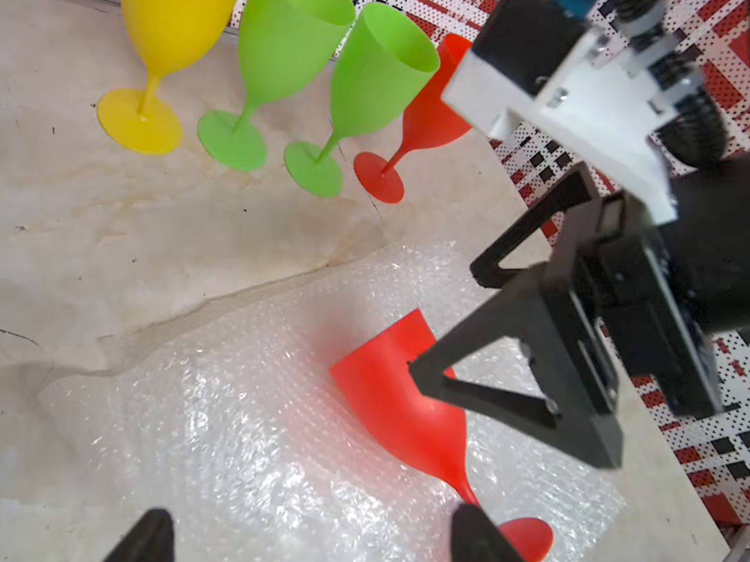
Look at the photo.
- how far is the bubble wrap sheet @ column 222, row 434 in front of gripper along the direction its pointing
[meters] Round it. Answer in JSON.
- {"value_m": 0.17}
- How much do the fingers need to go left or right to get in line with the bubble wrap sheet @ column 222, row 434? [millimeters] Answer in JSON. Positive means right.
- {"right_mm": -60}
